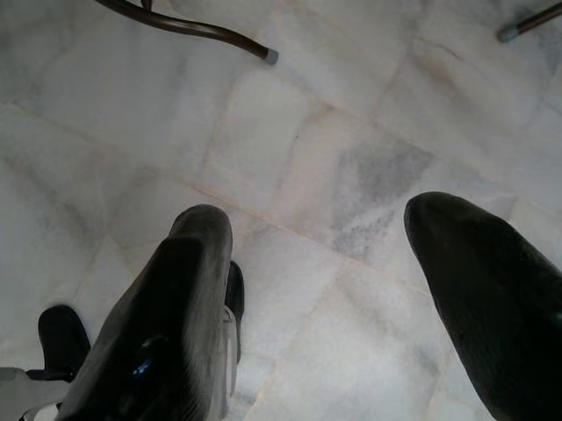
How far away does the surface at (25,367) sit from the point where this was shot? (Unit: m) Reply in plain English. Seen from the camera, the surface at (25,367) lies at a depth of 0.616 m.
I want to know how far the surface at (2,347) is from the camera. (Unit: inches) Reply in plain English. Along the camera's viewing axis, the surface at (2,347) is 24.3 in out.
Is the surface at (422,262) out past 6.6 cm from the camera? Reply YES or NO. YES
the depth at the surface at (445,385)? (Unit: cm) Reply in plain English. From the lens, the surface at (445,385) is about 64.4 cm away.
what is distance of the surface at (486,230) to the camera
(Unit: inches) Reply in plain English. From the lens, the surface at (486,230) is about 2.8 in away.
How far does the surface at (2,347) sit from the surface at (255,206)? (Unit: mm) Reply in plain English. Measured point to point, the surface at (255,206) and the surface at (2,347) are 506 mm apart.
